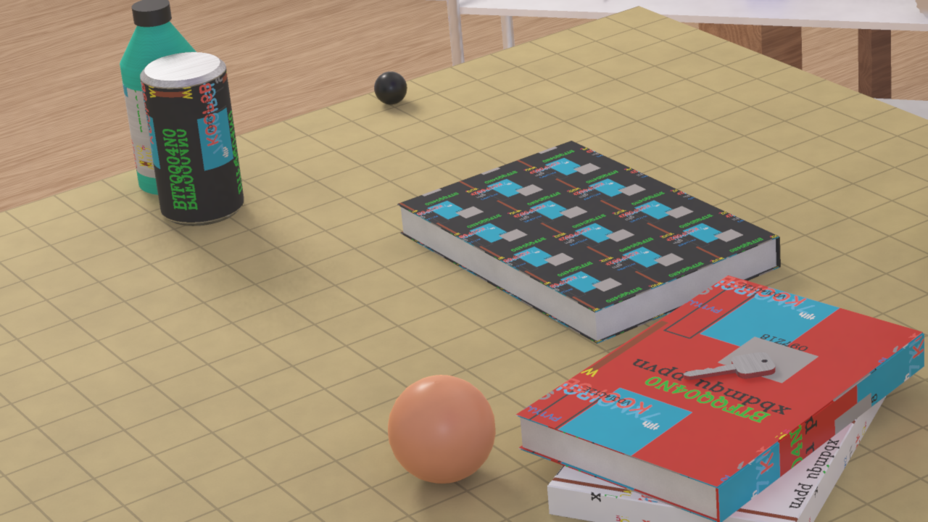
Weighing the key seen at [739, 367] against the spot at pixel [534, 77] for camera distance, the nearer is the key seen at [739, 367].
Compared with the ball seen at [390, 88], the spot at pixel [130, 160] is farther from the lens by 2.39 m.
In the comparison between the spot at pixel [236, 180] and the spot at pixel [907, 328], the closer to the camera is the spot at pixel [907, 328].
As the crow flies, the ball seen at [390, 88] to the key seen at [739, 367] is 0.63 m.
